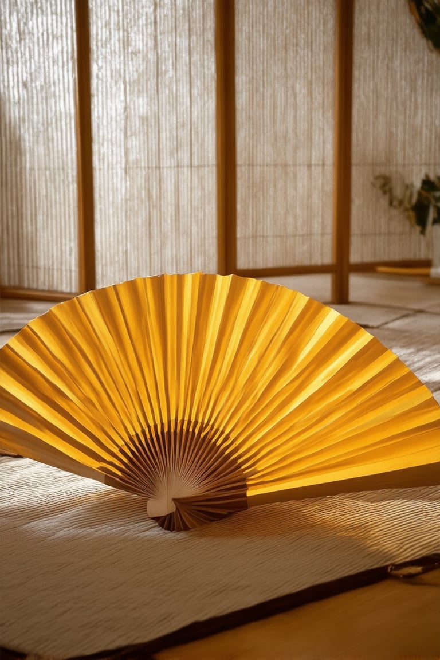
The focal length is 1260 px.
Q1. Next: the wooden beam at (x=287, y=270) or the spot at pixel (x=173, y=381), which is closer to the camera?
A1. The spot at pixel (x=173, y=381).

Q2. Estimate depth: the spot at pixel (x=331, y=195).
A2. 16 feet.

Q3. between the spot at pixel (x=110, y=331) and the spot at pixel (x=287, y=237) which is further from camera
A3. The spot at pixel (x=287, y=237).

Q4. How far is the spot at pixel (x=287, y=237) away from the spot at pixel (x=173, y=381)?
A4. 8 feet.

